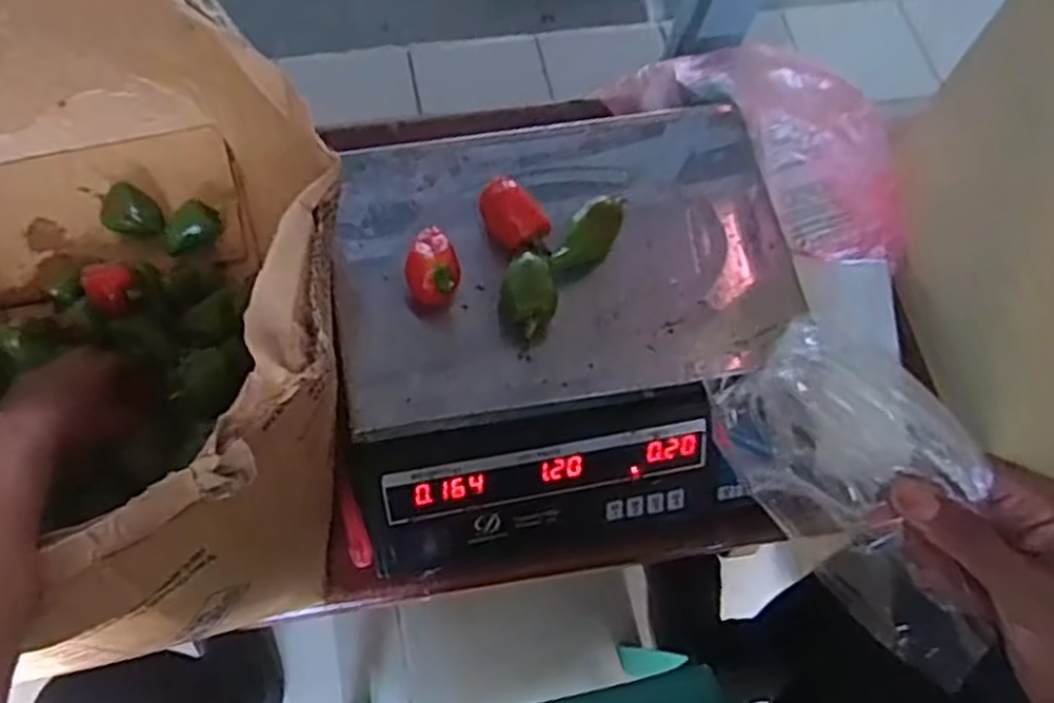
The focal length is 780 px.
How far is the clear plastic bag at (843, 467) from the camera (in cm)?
34.4
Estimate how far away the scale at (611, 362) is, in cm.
58.4
